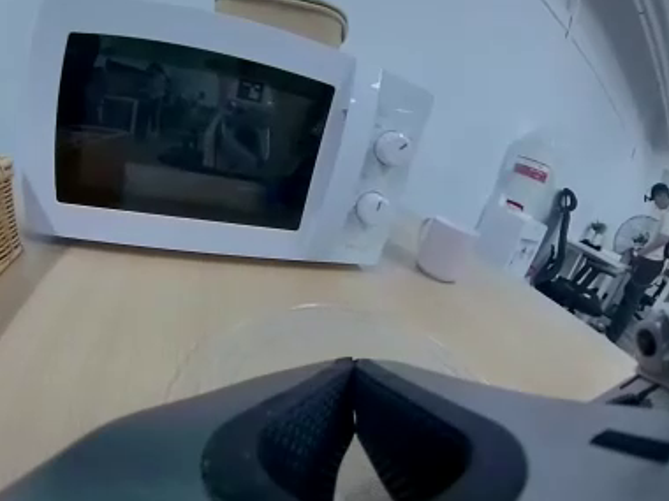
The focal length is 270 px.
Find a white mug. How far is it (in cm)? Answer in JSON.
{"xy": [444, 243], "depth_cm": 41.5}
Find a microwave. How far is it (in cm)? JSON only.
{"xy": [173, 127], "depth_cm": 22.0}
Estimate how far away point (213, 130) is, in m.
0.237
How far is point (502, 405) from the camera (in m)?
0.060
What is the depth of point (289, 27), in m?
0.251
